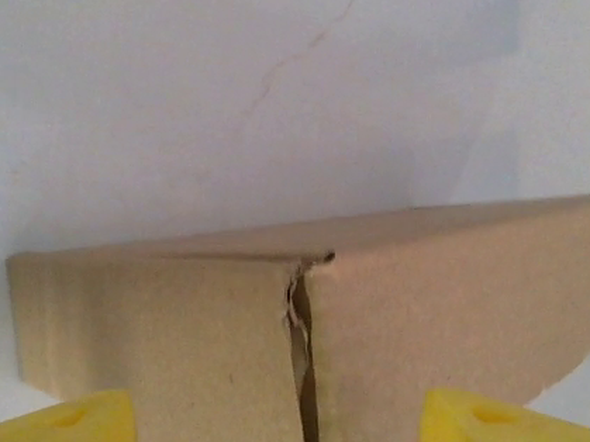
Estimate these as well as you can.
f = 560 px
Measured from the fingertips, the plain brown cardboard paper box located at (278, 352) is 1.7 centimeters away.
